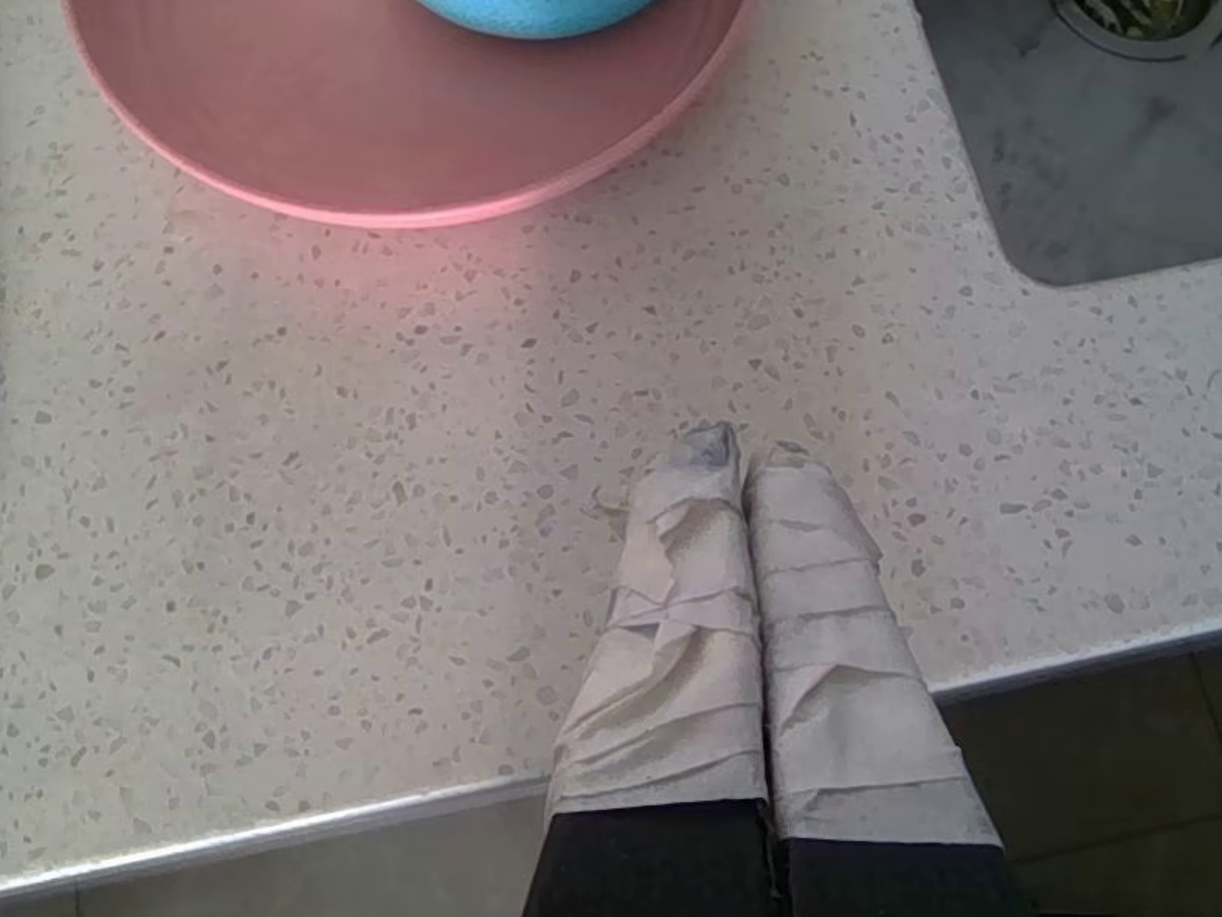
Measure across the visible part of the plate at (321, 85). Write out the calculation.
Physical size ≈ 16.6 cm
Endpoints: (98, 85), (707, 85)
Size in pixels = 707 − 98 = 609 px
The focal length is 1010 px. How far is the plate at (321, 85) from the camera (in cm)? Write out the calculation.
Depth = focal length × physical size / size in pixels = 1010 × 16.6 / 609 = 27.5 cm
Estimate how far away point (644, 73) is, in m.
0.298
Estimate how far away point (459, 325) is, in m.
0.289
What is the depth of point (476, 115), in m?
0.301
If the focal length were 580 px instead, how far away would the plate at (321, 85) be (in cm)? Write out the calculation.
Depth = focal length × physical size / size in pixels = 580 × 16.6 / 609 = 15.8 cm
